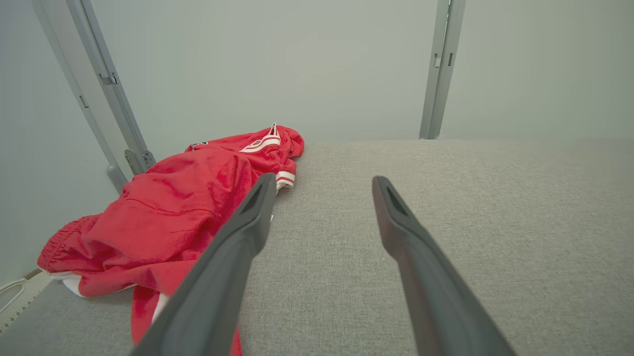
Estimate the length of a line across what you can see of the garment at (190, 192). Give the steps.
True span: about 35.2 cm
Opposite edges: (88, 296), (249, 133)
Span in pixels = sqrt((249 - 88)^2 + (296 - 133)^2) = 229 px
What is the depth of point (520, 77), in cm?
66.8
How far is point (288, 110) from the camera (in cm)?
74.6
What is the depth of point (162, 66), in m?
0.696
